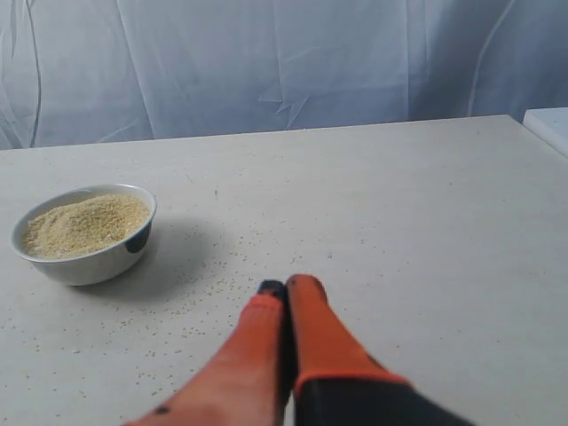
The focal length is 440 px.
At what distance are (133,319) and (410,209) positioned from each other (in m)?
0.300

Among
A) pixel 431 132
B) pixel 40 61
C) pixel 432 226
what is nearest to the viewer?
pixel 432 226

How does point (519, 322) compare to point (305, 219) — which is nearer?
point (519, 322)

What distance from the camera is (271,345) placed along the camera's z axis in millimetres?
83

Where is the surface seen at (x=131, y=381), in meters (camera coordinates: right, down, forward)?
(-0.109, 0.134, 0.319)

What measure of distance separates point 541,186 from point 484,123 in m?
0.181

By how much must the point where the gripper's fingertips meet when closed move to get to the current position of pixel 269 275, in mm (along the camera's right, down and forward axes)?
(-14, 41, 284)

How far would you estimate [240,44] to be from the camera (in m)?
0.717

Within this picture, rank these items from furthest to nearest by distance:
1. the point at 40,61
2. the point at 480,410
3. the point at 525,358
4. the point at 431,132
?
the point at 40,61
the point at 431,132
the point at 525,358
the point at 480,410

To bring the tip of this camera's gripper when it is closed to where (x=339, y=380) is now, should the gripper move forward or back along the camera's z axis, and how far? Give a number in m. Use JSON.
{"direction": "back", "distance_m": 0.049}

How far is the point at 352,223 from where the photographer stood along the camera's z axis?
0.465m

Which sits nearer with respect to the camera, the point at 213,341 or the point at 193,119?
the point at 213,341

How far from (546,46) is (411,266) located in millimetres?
536

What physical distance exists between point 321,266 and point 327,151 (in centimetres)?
24.1

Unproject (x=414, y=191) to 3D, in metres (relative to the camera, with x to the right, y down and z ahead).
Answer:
(0.153, -0.005, 0.509)

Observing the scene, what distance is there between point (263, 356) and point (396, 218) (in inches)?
15.99

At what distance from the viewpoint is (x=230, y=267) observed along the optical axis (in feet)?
1.367

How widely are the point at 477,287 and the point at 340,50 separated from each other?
0.474m

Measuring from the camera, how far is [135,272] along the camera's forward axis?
0.419m

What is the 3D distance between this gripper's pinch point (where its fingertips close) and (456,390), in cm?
23.2

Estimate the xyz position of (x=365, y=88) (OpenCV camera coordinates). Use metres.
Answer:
(0.142, -0.184, 0.756)

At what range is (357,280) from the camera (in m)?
0.391

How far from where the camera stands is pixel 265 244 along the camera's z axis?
44.2 centimetres

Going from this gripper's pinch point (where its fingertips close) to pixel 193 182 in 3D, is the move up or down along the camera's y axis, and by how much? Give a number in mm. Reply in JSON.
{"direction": "up", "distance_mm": 50}

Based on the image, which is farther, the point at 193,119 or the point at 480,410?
the point at 193,119

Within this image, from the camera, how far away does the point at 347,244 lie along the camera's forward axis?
0.434 meters

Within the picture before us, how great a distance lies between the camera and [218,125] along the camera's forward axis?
2.603ft
